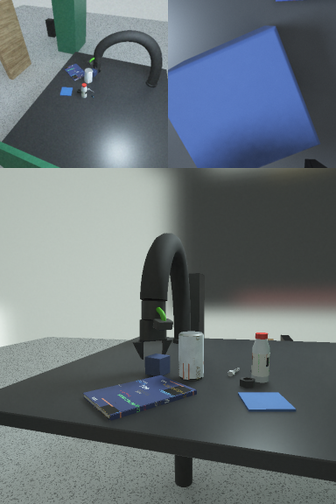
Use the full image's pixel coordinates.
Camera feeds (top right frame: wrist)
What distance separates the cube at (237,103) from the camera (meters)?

0.084

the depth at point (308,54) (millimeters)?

131

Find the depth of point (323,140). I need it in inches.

5.8

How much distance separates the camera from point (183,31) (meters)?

0.126

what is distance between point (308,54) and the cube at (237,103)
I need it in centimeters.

6.6

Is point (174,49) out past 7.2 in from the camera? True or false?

False

